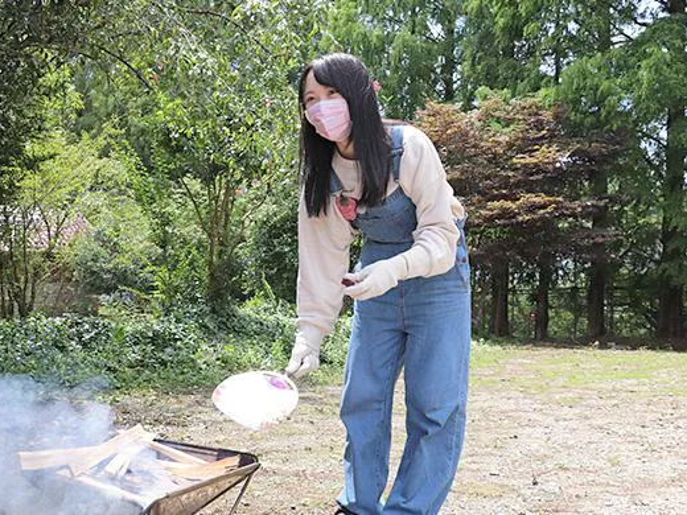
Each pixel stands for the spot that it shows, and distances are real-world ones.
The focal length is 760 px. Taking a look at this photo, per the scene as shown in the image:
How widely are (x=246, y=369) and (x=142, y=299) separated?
4.03m

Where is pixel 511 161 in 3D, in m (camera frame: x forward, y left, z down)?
(11.68, -2.58, -1.47)

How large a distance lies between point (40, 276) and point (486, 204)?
6469 mm

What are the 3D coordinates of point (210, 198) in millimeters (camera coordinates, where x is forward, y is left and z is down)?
(8177, 1441, -638)

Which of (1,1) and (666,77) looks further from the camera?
(666,77)

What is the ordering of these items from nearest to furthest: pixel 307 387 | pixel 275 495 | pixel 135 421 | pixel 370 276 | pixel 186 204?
pixel 370 276
pixel 275 495
pixel 135 421
pixel 307 387
pixel 186 204

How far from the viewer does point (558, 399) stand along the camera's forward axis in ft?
18.6

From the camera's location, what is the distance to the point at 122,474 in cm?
195

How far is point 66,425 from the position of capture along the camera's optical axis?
8.49ft

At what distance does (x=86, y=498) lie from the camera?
75.3 inches

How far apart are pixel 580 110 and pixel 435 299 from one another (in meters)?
11.2

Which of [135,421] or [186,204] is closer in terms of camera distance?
[135,421]

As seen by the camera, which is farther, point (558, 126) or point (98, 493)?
point (558, 126)

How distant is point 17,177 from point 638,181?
369 inches

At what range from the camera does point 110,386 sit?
17.6 ft

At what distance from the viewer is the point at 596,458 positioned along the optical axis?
365cm

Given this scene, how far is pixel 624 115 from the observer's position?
11.9 m

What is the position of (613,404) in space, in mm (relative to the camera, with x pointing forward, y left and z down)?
(5375, -1893, 1033)

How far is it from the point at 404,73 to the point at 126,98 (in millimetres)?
6828

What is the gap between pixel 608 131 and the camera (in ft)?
40.1

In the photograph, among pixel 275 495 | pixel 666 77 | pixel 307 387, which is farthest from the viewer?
pixel 666 77

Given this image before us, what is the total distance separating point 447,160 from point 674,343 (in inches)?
177

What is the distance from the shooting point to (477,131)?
482 inches
